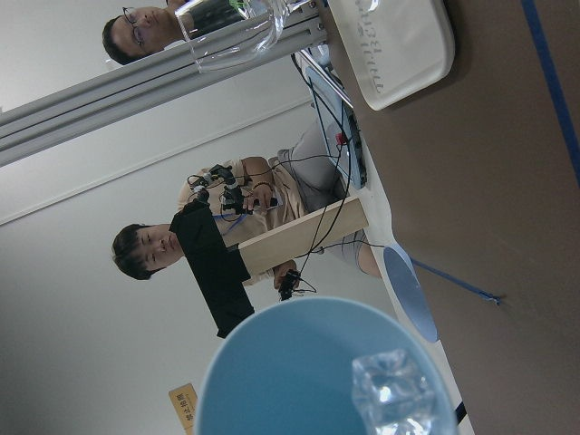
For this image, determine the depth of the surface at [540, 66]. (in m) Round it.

It's roughly 0.27 m from the lens.

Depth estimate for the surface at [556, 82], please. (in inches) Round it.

About 10 in.

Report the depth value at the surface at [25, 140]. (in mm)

The depth is 566 mm.

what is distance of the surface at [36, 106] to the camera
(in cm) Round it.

It's about 55 cm away.

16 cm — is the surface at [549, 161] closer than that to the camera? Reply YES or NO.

NO

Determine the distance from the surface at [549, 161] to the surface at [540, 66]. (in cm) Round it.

Somewhere around 7 cm.

